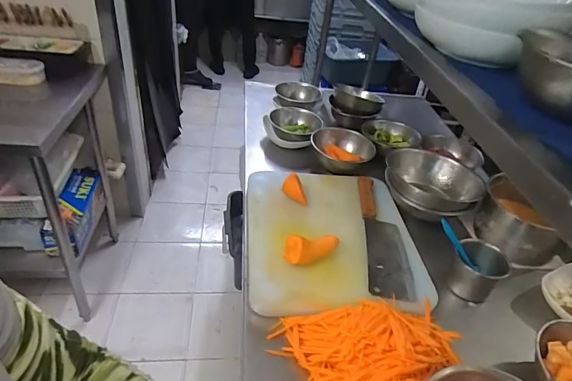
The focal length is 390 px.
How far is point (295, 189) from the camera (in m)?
0.86
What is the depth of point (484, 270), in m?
0.72
